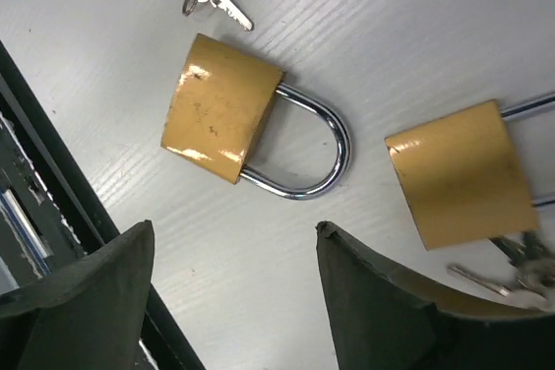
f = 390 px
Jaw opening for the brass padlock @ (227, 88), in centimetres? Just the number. 6
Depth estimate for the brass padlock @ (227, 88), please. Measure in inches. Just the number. 8
